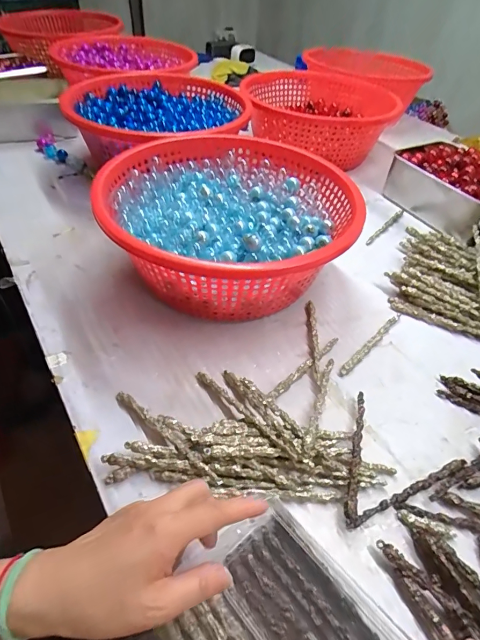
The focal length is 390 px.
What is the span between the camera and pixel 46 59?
3.341 feet

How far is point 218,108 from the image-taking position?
81.3 centimetres

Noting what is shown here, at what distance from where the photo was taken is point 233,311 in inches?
20.09

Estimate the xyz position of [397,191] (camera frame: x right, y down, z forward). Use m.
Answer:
(0.325, -0.266, 0.804)

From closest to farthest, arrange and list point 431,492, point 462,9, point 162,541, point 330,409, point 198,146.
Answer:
1. point 162,541
2. point 431,492
3. point 330,409
4. point 198,146
5. point 462,9

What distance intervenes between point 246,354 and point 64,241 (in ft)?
1.208

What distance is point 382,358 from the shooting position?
0.513m

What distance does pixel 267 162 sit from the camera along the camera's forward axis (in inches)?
26.20

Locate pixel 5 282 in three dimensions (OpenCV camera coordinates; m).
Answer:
(-0.338, -0.054, 0.559)

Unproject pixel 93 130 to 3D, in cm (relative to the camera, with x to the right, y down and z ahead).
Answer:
(-24.9, -32.1, 65.9)

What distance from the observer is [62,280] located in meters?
0.576

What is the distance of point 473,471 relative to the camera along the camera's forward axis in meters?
0.406

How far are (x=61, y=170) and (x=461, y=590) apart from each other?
889mm

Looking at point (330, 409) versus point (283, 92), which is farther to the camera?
point (283, 92)

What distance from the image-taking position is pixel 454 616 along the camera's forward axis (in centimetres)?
31.5

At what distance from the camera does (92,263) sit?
0.603 meters

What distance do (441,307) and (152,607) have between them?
20.19 inches

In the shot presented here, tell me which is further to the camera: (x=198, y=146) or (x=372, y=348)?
(x=198, y=146)

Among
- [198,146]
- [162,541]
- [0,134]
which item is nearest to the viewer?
[162,541]

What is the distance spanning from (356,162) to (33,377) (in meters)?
1.039

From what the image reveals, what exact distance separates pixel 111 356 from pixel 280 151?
1.434 feet

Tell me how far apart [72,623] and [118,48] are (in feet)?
4.206

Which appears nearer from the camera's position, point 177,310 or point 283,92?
point 177,310
